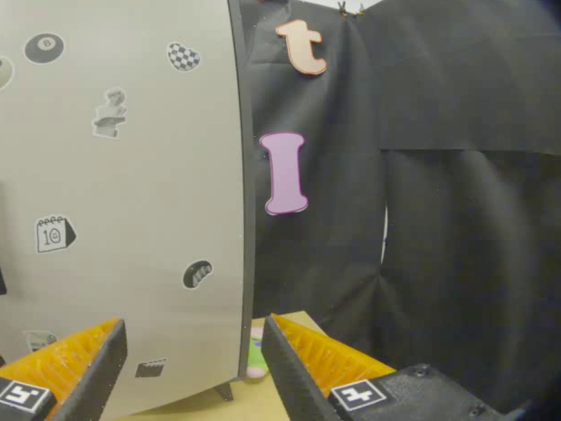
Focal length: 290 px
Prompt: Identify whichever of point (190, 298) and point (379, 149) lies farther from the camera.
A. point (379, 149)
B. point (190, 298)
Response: A

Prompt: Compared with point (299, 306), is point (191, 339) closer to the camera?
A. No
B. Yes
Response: B

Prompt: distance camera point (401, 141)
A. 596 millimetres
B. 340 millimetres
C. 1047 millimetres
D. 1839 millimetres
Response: C

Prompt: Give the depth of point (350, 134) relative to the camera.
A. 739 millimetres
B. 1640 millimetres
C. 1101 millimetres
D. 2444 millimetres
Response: C

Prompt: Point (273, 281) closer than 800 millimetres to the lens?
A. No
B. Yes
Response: A

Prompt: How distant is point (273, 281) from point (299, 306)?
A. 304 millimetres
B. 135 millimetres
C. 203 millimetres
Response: C

